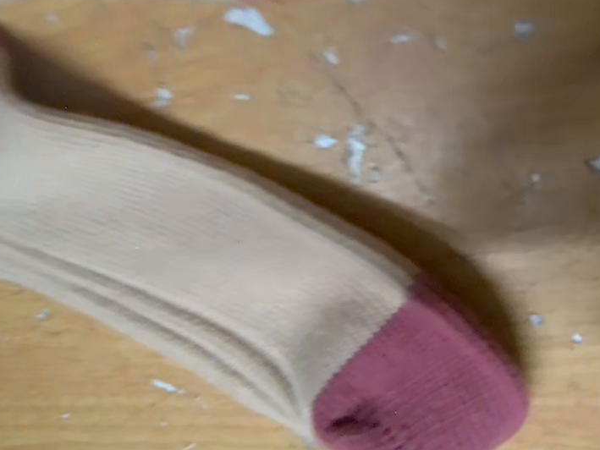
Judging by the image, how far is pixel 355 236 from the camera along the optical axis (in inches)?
5.06

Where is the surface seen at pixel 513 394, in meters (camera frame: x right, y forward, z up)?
(0.048, 0.120, -0.035)

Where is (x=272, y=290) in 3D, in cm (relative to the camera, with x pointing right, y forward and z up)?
(-0.5, 14.6, -1.5)

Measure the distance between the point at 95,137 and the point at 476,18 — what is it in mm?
93

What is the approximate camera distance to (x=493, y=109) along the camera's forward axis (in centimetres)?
10.3

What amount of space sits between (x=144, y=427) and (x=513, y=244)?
15.0 cm

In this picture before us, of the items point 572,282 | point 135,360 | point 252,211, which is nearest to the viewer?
point 572,282

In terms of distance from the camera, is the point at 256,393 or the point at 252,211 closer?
the point at 252,211

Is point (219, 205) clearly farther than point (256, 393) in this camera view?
No

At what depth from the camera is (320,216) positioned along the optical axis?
0.427 feet

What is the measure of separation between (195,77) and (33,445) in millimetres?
184

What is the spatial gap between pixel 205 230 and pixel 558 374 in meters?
0.091

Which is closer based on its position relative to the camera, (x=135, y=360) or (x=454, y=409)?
(x=454, y=409)

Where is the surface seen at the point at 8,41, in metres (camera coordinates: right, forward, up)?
(-0.066, 0.150, 0.041)

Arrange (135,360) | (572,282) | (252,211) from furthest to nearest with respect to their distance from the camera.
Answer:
(135,360), (252,211), (572,282)

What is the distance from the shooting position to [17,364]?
22.8 cm

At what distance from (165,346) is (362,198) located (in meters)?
0.079

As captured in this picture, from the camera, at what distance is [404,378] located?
0.130 metres

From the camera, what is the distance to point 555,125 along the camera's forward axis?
0.099 m

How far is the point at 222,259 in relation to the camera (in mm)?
148

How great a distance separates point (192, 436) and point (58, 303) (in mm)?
58

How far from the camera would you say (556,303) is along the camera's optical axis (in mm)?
115

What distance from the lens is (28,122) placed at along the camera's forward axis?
0.150 m
